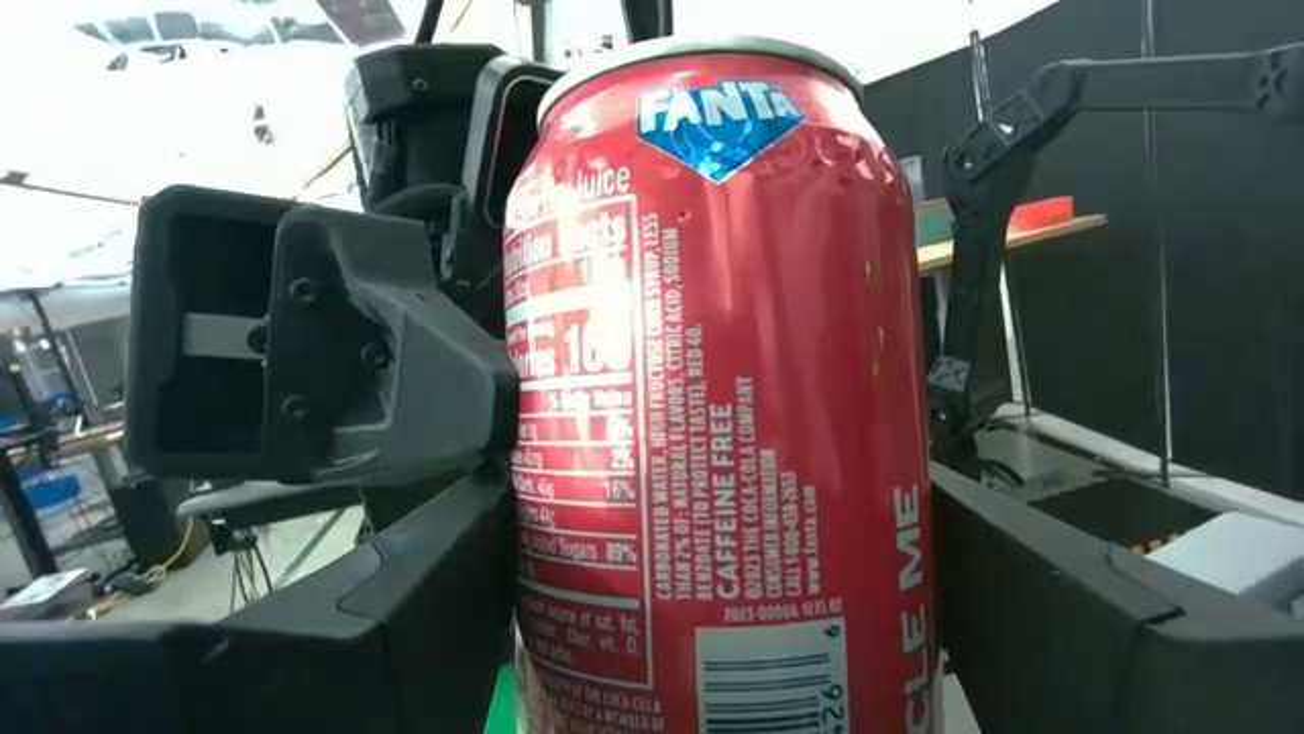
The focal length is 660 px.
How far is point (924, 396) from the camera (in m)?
0.090
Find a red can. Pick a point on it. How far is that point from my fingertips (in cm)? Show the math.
Where the fingertips would meet: at (719, 488), depth ≈ 11.0 cm
Red can: at (714, 274), depth ≈ 7.7 cm
Ahead = object depth - fingertip depth = 7.7 - 11.0 = -3.3 cm
Right of the fingertips ≈ -0.4 cm
Down from the fingertips ≈ -3.1 cm
Straight-line distance = sqrt(ahead^2 + right^2 + down^2) = sqrt((-3.3)^2 + (-0.4)^2 + (-3.1)^2) = 4.5 cm
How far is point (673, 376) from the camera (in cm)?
7.7
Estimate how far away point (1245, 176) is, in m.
1.379
